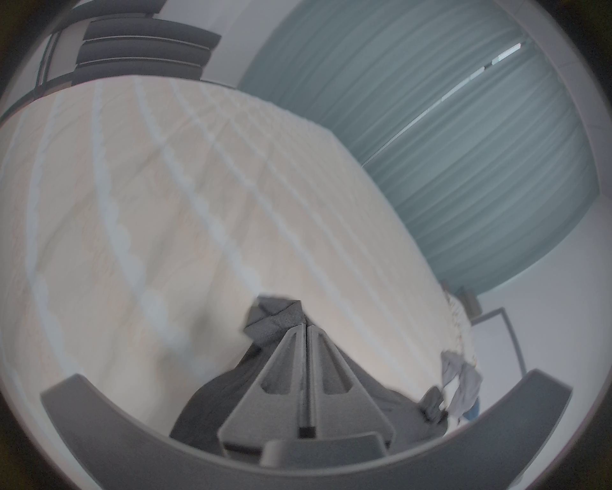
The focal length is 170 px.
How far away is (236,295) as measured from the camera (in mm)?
128

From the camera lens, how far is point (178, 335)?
0.085 metres

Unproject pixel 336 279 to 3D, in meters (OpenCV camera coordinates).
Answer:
(0.043, 0.048, 0.225)

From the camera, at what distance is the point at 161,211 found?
0.370 feet

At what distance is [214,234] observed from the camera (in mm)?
140

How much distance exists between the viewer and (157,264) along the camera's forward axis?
9.6cm

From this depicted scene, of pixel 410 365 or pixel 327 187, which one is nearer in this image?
pixel 410 365

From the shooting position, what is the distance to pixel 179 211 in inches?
4.93

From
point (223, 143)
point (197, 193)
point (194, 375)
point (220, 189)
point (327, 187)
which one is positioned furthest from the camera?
point (327, 187)

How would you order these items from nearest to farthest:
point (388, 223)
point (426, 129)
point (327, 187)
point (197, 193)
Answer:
point (197, 193)
point (327, 187)
point (388, 223)
point (426, 129)

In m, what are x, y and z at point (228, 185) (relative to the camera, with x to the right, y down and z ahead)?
(-0.091, -0.071, 0.179)

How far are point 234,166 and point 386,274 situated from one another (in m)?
0.370

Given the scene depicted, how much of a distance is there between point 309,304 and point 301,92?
5.642 ft

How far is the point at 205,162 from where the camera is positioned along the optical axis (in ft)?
0.555

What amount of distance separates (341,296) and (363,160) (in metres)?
1.275

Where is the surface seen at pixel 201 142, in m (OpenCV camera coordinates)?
(-0.140, -0.139, 0.179)

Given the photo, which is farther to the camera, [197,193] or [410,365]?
[410,365]

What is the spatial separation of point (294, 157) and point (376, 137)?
3.621ft

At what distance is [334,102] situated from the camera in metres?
1.069

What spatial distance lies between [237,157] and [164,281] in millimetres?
193

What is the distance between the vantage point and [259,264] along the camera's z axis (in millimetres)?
158

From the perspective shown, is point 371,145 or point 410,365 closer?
point 410,365

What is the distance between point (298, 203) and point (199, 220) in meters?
0.157
